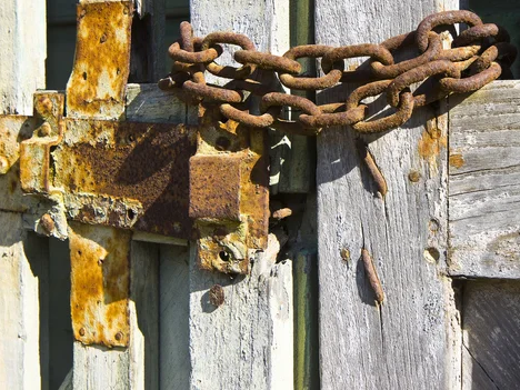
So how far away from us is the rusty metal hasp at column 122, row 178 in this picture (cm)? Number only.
85.4

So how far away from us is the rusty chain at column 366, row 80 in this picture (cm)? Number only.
75.4

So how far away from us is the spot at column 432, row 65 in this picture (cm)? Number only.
71.4

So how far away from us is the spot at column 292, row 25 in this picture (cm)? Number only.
83.0

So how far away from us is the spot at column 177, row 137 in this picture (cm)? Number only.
82.3

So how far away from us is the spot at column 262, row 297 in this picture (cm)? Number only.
81.0

